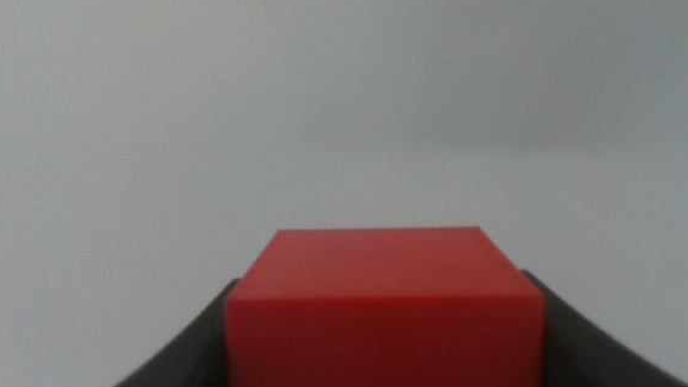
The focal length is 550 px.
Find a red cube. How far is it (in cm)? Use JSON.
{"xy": [392, 310], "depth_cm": 9.2}
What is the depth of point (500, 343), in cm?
9.5
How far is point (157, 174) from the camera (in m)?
0.207
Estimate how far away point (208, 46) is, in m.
0.205
